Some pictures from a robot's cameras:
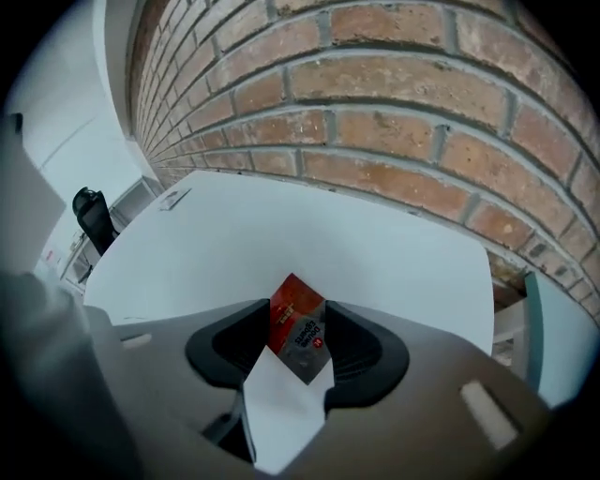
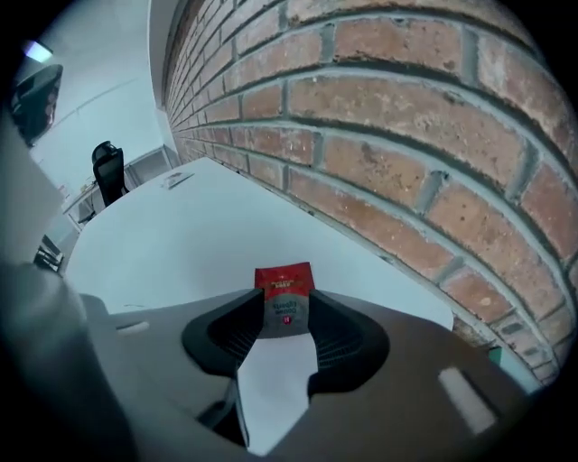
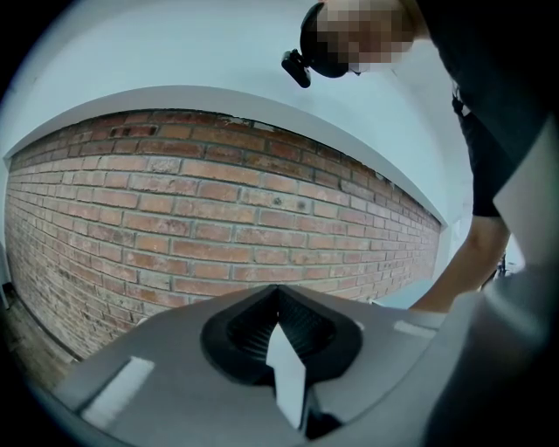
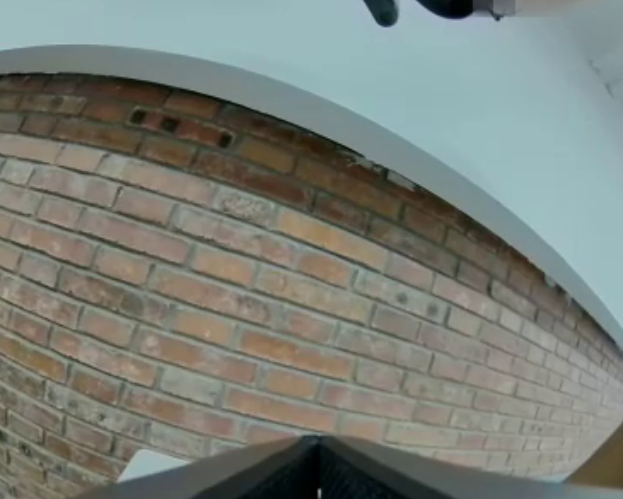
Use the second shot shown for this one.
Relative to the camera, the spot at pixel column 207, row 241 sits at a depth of 16.2 cm.
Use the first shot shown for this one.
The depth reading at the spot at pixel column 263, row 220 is 18.1 cm.
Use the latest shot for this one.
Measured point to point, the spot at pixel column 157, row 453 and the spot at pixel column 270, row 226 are 40.1 cm apart.
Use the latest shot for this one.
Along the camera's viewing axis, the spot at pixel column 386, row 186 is 44.5 cm out.
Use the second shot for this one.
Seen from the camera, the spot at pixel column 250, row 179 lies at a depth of 27.6 cm.
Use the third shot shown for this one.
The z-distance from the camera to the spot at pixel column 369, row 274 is 47.7 cm.
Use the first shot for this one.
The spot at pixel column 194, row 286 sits 13.1 cm from the camera.
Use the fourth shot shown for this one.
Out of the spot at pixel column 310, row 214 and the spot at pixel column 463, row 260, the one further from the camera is the spot at pixel column 463, row 260.
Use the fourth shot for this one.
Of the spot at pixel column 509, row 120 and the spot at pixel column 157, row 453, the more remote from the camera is the spot at pixel column 509, row 120.
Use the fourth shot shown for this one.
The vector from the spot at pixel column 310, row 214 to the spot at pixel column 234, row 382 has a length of 27.8 cm.
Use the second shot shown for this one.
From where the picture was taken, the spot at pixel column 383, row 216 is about 11.4 cm away.
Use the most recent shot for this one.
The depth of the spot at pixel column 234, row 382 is 33.7 cm.
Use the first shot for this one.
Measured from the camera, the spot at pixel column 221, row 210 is 21.3 cm away.
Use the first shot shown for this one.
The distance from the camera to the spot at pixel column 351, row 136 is 12.9 cm.
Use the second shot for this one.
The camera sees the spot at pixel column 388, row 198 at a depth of 10.2 cm.
